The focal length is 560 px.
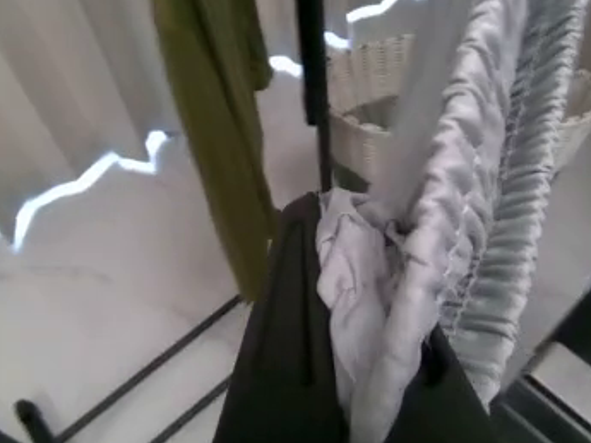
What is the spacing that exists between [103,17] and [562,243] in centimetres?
120.9

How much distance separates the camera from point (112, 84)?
1399 millimetres

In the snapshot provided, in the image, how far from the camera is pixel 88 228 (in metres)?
1.483

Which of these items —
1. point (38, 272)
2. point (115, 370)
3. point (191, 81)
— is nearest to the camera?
point (191, 81)

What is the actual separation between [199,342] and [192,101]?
2.533 feet

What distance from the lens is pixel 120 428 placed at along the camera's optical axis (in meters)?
1.127

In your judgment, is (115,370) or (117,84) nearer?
(115,370)

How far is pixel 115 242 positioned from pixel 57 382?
1.272 ft

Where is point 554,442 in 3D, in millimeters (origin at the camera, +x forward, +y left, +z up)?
(540, -250, -214)

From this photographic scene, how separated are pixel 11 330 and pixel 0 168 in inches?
16.87

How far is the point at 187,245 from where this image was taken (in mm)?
1420

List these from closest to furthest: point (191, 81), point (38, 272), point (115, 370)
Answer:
1. point (191, 81)
2. point (115, 370)
3. point (38, 272)

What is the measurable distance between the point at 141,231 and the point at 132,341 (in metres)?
0.323

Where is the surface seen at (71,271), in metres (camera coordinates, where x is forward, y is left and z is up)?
(1.400, 0.569, -0.127)

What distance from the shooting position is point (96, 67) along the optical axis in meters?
1.366

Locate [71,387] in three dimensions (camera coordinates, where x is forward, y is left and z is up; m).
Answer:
(1.199, 0.490, -0.365)

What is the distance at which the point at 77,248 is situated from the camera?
4.733 ft

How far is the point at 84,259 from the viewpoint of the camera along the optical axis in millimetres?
1421

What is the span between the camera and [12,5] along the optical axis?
121.5 centimetres

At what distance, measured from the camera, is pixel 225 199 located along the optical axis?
2.249ft

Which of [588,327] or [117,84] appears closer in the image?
[588,327]

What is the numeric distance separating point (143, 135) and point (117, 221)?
0.854ft

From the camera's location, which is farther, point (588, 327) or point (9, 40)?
point (9, 40)
